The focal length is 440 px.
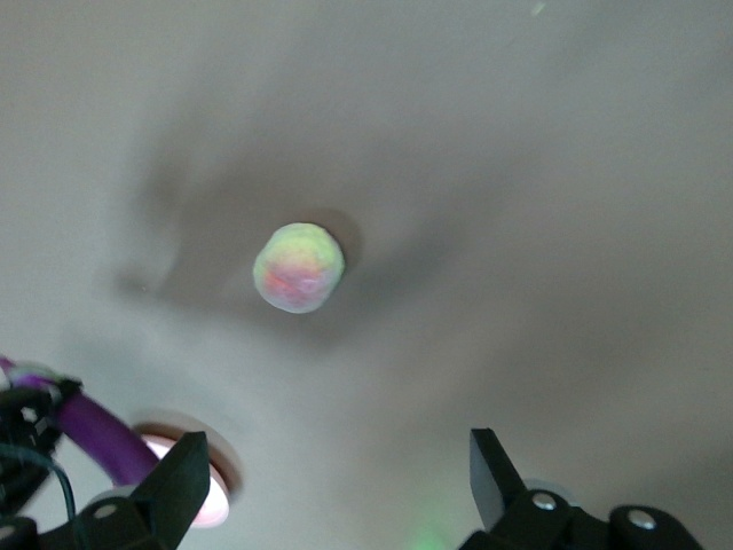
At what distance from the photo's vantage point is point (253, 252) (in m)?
0.432

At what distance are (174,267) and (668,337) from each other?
474 mm

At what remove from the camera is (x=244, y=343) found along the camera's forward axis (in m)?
0.493

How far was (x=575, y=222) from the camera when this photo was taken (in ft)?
1.153

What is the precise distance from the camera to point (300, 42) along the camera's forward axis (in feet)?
1.074

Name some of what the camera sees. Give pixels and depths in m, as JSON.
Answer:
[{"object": "peach", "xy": [299, 266], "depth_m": 0.361}, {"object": "eggplant", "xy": [99, 434], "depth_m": 0.396}]

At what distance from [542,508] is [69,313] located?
0.592 metres

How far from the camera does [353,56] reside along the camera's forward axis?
0.325m

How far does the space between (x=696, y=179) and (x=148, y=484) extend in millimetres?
378

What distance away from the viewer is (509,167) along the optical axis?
1.118 ft

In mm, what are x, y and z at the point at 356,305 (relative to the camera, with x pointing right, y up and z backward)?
(-12, -28, -438)

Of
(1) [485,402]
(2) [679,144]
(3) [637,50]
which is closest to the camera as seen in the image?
(3) [637,50]

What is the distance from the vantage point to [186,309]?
0.487m

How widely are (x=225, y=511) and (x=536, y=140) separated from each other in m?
0.638

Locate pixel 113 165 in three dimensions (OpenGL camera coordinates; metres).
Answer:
(-0.241, 0.105, -0.414)

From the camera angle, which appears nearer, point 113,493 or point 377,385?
point 113,493

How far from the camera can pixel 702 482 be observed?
1.501 ft

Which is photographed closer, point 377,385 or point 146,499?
point 146,499
